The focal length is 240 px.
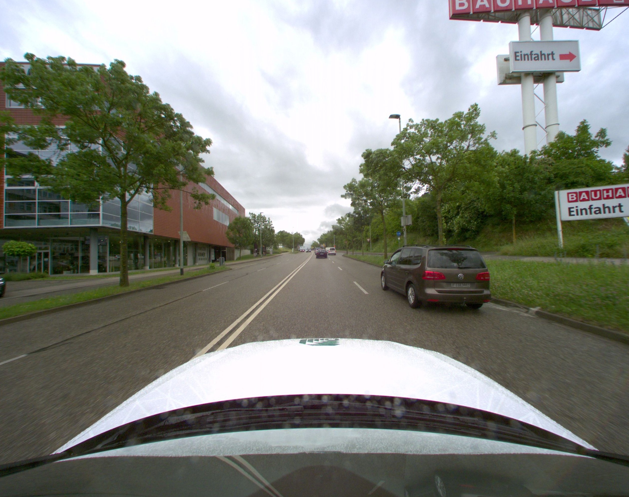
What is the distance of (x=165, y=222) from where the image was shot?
30748mm

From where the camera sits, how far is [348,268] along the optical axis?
17.7m

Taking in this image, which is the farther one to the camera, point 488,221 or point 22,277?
point 488,221

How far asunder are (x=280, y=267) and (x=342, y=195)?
8.58 m

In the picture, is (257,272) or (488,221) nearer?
(257,272)

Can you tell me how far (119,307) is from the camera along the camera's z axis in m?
7.59

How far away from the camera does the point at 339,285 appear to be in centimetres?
973

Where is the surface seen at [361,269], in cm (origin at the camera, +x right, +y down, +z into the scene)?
(326, 144, 1678)

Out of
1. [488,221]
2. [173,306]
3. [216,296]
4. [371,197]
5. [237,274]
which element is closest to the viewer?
[173,306]

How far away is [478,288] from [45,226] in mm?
30849

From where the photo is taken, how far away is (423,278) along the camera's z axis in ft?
18.0

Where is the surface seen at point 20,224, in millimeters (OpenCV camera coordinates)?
(-24785, -2044, 20603)

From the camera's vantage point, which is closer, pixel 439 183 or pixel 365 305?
pixel 365 305

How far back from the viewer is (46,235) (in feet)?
81.5

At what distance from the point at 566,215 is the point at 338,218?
125ft

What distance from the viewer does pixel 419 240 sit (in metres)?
36.8

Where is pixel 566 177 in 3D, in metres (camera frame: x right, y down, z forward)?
(20.97, -5.88, 20.00)

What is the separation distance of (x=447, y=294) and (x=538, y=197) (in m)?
21.5

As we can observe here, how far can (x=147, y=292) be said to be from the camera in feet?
35.3

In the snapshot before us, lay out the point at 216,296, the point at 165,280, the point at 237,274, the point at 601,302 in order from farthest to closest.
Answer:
the point at 237,274
the point at 165,280
the point at 216,296
the point at 601,302

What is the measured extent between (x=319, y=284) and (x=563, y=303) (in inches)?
287

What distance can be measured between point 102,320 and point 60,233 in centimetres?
2613

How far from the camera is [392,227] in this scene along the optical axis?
49.3 m
